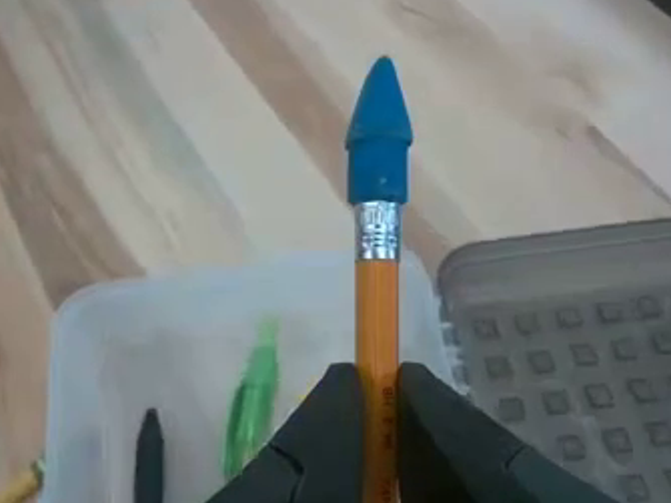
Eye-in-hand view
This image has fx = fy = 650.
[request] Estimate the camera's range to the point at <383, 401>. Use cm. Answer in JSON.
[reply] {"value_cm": 9.6}
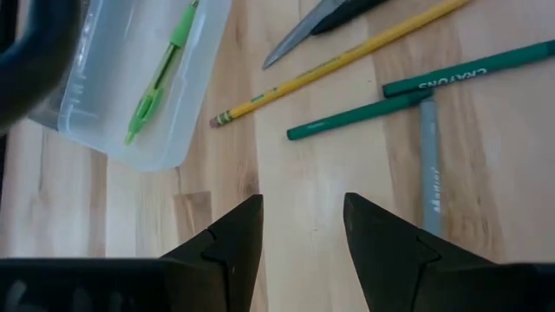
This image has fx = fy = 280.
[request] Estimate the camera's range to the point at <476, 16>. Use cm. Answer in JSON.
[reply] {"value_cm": 15.2}
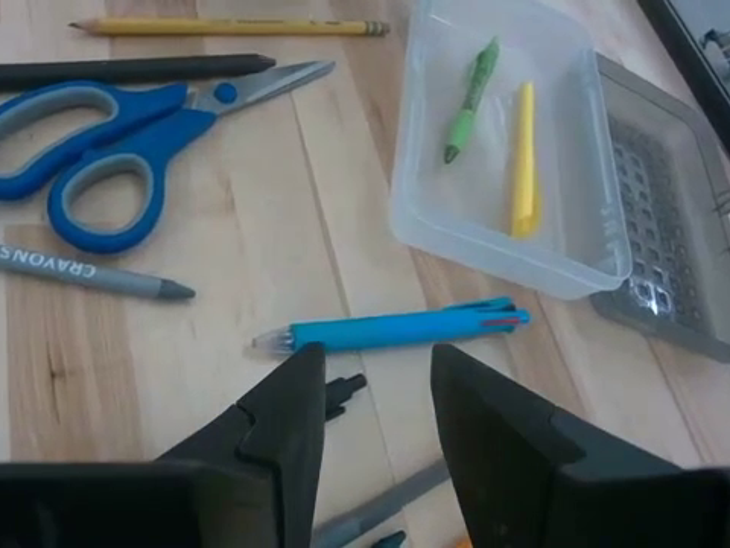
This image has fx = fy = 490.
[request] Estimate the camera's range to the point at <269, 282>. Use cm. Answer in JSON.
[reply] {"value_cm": 21.4}
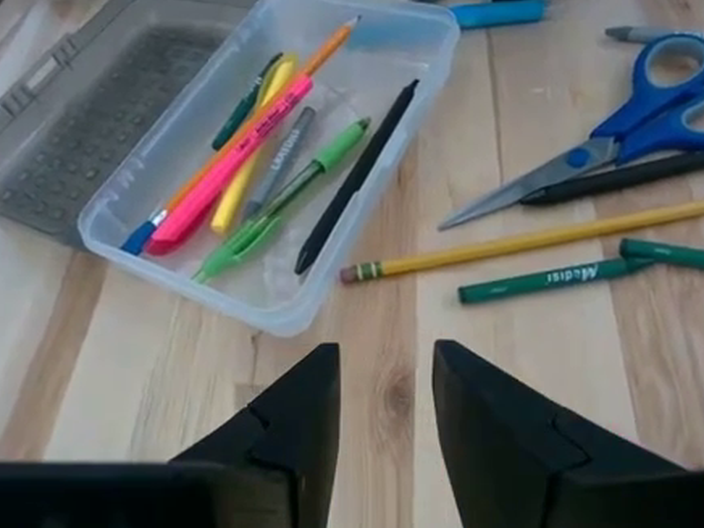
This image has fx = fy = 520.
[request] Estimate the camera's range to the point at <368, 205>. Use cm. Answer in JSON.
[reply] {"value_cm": 26.5}
